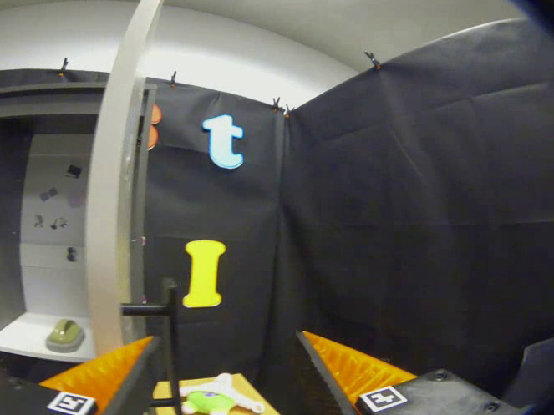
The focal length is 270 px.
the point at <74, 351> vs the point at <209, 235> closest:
the point at <74, 351>
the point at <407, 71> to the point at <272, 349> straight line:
152.4 cm
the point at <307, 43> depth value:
199.5 cm
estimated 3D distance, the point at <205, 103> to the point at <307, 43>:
155.4 cm
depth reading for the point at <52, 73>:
68.1 cm
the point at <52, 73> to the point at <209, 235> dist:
108.6 cm
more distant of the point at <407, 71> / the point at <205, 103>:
the point at <205, 103>
